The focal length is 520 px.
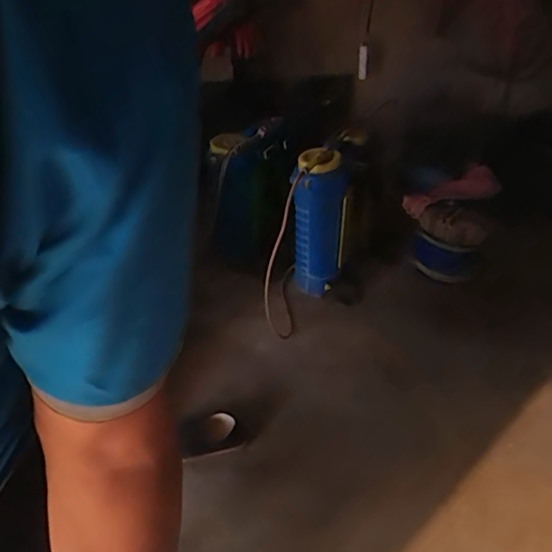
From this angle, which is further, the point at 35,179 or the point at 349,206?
the point at 349,206

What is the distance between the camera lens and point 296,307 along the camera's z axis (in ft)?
5.640

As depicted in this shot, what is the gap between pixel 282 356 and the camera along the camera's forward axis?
1.546 meters

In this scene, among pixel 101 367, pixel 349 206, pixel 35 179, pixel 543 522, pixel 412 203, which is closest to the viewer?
pixel 35 179

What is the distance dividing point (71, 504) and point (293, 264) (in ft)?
4.611

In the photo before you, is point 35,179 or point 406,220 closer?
point 35,179

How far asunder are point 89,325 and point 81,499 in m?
0.168

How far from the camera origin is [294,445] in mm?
1358

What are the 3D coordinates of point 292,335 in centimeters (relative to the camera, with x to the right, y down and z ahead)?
(5.2, 18.4, 161.9)

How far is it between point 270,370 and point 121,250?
1332 millimetres

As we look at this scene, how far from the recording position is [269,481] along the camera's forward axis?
4.290 feet

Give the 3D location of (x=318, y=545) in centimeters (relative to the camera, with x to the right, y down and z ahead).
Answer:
(9.9, 62.2, 120.1)

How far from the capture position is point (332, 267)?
5.506 feet

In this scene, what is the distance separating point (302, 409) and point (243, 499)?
27.8cm

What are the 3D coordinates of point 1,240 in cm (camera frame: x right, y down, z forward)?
(-10.2, -1.3, 19.3)

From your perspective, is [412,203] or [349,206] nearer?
[349,206]

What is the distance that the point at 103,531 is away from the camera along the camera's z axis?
1.145ft

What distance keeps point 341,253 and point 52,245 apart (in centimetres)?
147.2

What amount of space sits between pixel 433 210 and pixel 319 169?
0.488m

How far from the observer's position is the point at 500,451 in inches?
54.08

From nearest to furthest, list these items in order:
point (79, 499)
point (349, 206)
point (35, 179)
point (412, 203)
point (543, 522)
point (35, 179), point (79, 499), point (543, 522), point (349, 206), point (412, 203)

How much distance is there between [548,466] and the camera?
1356 millimetres

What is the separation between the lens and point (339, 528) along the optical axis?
1.221m
